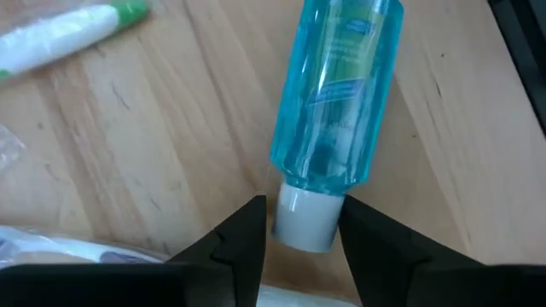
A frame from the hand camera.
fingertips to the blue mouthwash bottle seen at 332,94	4.6 centimetres.
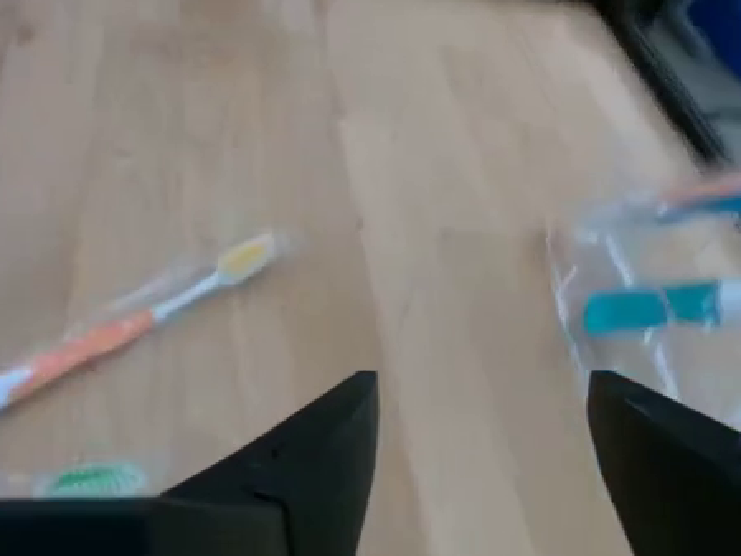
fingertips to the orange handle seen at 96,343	19.3 centimetres.
